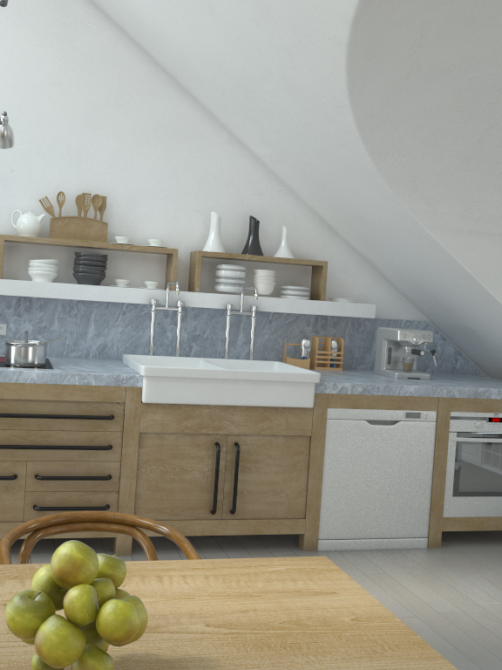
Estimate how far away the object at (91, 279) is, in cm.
483.2
